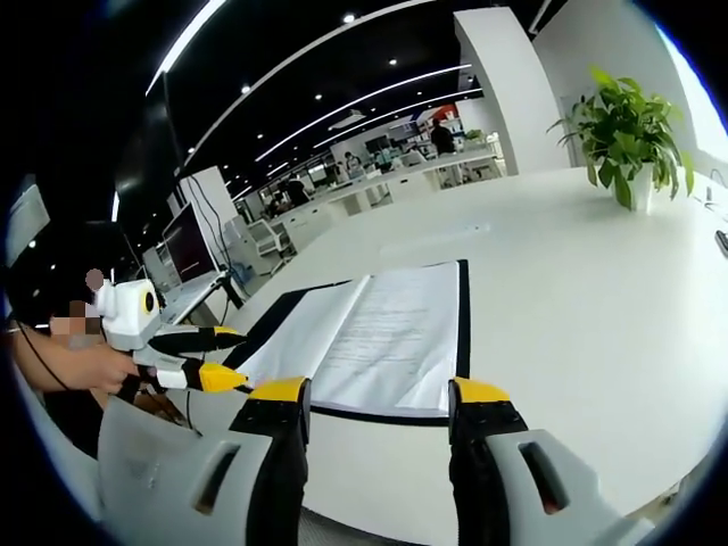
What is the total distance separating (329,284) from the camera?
571 mm

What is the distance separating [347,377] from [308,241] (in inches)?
109.90

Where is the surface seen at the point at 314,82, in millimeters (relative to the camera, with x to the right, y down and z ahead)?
(-987, -3277, 2936)

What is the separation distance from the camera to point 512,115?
5.913 ft

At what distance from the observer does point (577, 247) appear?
31.6 cm

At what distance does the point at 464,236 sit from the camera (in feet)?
1.734

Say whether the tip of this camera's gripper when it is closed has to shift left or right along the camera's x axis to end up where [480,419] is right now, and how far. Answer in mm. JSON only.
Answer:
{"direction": "right", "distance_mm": 35}

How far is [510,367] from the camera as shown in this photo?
0.692 ft

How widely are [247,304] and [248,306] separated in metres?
0.028

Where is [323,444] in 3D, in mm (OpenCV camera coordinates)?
(-54, 180, 211)

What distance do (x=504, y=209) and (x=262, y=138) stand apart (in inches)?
203.48

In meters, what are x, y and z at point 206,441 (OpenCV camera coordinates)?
(-0.052, 0.051, 0.047)

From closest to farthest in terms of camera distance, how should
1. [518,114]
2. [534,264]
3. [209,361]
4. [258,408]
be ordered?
[258,408] < [534,264] < [209,361] < [518,114]

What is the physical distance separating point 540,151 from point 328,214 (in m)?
2.566

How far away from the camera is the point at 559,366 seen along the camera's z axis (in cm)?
17.9

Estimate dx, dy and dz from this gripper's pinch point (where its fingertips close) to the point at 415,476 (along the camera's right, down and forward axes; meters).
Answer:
(0.032, 0.109, 0.027)

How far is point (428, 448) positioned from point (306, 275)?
0.604 meters

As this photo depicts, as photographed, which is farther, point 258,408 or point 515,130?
point 515,130

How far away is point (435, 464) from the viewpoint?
15.7 cm

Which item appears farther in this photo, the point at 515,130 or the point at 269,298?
the point at 515,130

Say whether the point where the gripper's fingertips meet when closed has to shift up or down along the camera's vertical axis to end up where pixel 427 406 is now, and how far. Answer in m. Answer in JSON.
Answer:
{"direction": "down", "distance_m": 0.062}

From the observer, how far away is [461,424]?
0.070m

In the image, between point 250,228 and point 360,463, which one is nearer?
point 360,463

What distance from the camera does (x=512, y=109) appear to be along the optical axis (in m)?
1.763

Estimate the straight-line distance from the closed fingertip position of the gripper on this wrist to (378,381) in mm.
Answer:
140

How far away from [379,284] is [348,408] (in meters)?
0.253

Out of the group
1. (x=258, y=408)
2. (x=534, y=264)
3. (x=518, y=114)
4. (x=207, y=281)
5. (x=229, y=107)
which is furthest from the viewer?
(x=229, y=107)
